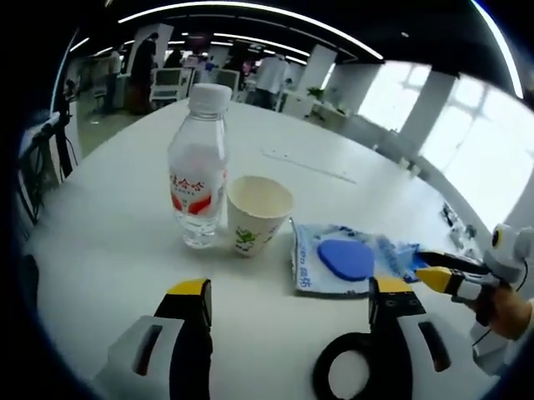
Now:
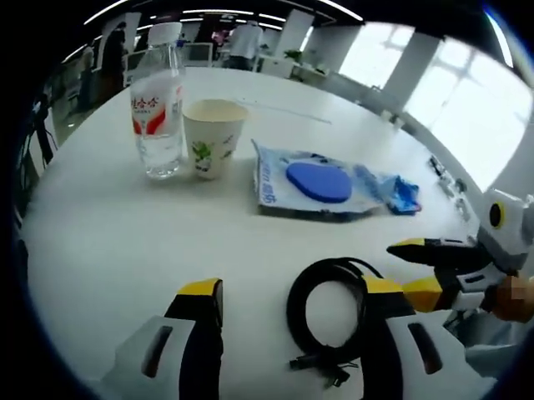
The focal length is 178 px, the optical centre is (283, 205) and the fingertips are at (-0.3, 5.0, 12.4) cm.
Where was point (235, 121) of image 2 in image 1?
[283, 216]
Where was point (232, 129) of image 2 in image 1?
[278, 221]
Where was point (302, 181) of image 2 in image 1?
[332, 260]
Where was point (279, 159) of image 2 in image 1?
[313, 237]
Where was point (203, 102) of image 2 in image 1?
[244, 178]
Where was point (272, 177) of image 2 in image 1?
[307, 259]
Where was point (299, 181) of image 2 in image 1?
[329, 260]
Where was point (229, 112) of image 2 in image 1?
[272, 195]
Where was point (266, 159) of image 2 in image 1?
[302, 240]
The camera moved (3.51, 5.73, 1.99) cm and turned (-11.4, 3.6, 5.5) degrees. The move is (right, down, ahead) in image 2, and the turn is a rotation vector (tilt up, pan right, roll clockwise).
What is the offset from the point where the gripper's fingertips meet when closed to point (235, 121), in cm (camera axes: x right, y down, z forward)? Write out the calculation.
Match in image 1: (283, 216)
Lens distortion: too large to triangulate
Depth by eye ≈ 15.4 cm
Right of the camera ≈ -4.7 cm
Down from the camera ≈ -8.1 cm
From the fingertips = (right, down, depth) - fingertips = (-4.7, -8.1, 15.4) - (-0.3, 5.0, 12.4) = (-4.4, -13.1, 3.0) cm
Between the fingers? no
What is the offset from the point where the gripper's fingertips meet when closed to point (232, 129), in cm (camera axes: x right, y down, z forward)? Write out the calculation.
Match in image 1: (278, 221)
Lens distortion: too large to triangulate
Depth by eye ≈ 16.1 cm
Right of the camera ≈ -5.2 cm
Down from the camera ≈ -7.6 cm
From the fingertips = (right, down, depth) - fingertips = (-5.2, -7.6, 16.1) - (-0.3, 5.0, 12.4) = (-4.9, -12.6, 3.7) cm
Between the fingers? no
